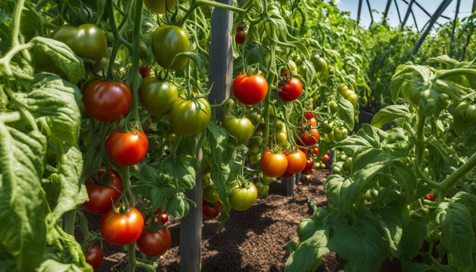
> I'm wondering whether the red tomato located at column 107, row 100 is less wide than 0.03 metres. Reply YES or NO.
NO
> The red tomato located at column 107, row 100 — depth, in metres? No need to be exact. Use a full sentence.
The red tomato located at column 107, row 100 appears at a camera distance of 0.63 metres.
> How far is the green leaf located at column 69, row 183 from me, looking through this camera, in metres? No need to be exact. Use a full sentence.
The green leaf located at column 69, row 183 lies at roughly 0.53 metres from the camera.
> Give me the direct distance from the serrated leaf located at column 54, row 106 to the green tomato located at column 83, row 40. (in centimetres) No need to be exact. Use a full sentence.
Measured in 3D, the distance from the serrated leaf located at column 54, row 106 to the green tomato located at column 83, row 40 is 14 centimetres.
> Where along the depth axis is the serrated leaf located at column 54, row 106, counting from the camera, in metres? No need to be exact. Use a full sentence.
The camera sees the serrated leaf located at column 54, row 106 at a depth of 0.51 metres.
